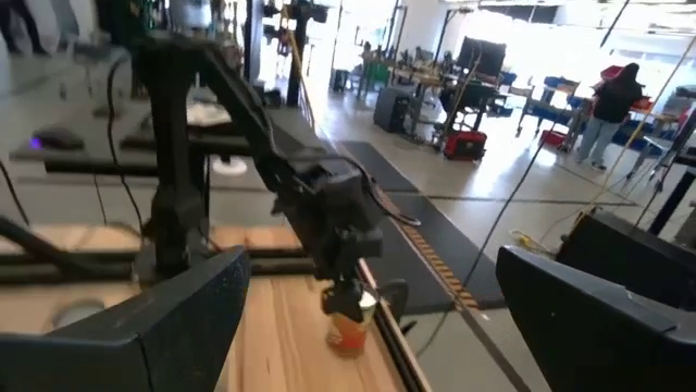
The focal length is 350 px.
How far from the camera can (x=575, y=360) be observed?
0.253 ft

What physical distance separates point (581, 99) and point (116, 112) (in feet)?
18.14

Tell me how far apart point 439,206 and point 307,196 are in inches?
121.88

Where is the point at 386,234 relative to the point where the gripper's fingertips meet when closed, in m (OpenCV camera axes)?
(0.307, 0.256, 2.603)

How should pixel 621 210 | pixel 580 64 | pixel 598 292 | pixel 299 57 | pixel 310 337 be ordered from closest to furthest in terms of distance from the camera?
pixel 598 292 → pixel 310 337 → pixel 299 57 → pixel 621 210 → pixel 580 64

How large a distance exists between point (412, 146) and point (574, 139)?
2.36 meters

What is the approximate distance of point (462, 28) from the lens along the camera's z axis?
5.03 metres

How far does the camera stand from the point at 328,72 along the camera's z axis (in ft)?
17.70

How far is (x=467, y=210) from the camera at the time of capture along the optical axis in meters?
3.44

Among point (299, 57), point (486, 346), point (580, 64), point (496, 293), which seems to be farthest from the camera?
point (580, 64)

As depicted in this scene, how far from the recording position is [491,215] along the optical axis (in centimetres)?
345.9

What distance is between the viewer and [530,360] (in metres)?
1.82

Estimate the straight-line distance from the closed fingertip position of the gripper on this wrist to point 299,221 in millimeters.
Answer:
379

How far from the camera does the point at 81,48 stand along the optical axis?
14.602 ft

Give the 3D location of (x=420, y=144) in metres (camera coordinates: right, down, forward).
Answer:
(1.119, -0.809, 5.265)

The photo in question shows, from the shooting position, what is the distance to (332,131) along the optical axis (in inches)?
194.24

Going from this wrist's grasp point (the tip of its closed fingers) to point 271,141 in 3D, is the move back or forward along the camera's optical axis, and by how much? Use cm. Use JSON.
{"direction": "forward", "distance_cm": 35.9}

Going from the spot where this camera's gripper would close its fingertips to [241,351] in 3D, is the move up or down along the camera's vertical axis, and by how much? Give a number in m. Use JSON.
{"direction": "down", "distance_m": 0.222}

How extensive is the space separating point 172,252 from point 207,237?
119 millimetres

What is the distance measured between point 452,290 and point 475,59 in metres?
3.49

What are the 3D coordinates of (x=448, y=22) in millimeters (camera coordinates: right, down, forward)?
(1475, -2508, 5006)

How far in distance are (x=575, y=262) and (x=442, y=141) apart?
3.06 m

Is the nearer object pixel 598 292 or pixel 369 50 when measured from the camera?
pixel 598 292

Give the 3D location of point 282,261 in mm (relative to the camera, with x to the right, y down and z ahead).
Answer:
(-135, 135, 759)

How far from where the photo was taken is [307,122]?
1323 millimetres

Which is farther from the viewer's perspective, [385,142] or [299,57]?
[385,142]

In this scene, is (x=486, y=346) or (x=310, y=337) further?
(x=486, y=346)
